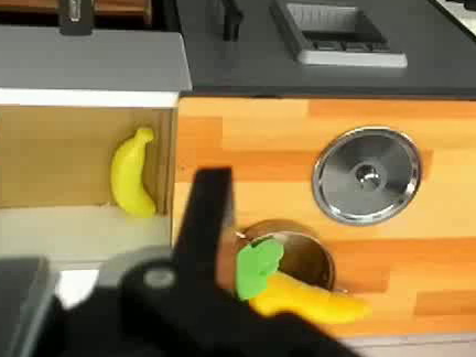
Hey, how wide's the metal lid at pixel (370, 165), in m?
Approx. 0.097 meters.
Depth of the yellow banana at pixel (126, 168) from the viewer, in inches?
Approx. 30.1 inches.
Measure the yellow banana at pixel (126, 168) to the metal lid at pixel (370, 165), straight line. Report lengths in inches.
Approx. 9.2 inches.
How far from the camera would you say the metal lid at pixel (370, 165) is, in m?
Approx. 0.710 meters.
